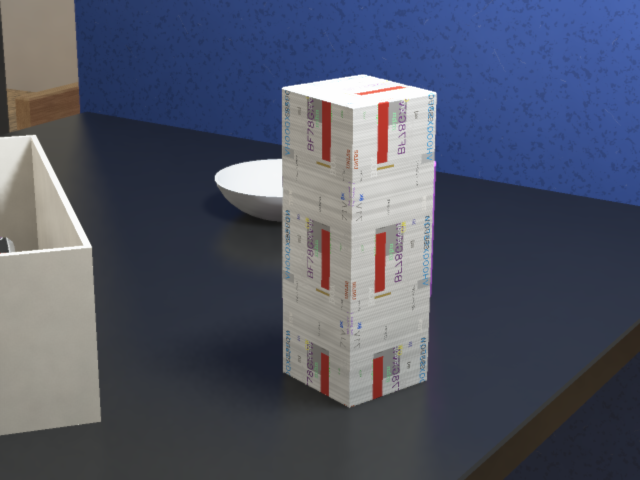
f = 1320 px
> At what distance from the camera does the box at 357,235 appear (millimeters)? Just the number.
841
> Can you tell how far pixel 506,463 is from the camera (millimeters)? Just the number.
843
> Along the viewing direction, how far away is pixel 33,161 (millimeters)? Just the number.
1083
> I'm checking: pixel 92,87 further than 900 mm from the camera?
Yes.
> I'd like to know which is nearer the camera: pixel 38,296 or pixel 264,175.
pixel 38,296
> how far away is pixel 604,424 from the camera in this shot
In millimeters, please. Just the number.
1404
